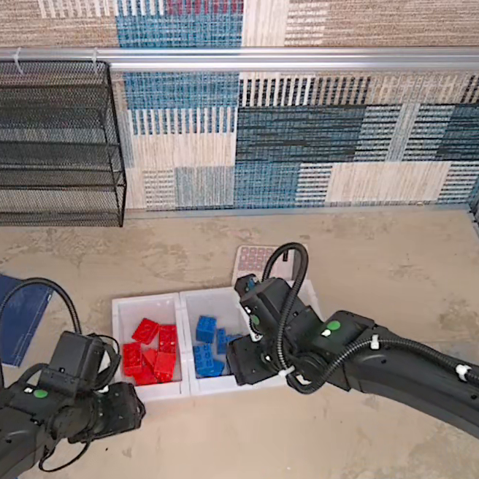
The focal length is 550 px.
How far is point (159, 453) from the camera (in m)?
0.900
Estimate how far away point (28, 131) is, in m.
1.096
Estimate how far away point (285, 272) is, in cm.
108.6
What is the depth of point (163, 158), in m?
1.159
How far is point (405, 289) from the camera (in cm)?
109.0
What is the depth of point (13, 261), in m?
1.157
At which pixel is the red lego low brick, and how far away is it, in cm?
(168, 345), 99.6 cm
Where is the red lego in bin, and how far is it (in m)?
(144, 331), 1.009 m
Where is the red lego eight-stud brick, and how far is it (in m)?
(163, 366), 0.952 m
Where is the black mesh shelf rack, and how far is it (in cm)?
(6, 142), 111.7 cm
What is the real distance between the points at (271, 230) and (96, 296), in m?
0.397
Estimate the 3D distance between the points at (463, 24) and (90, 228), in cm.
80.6
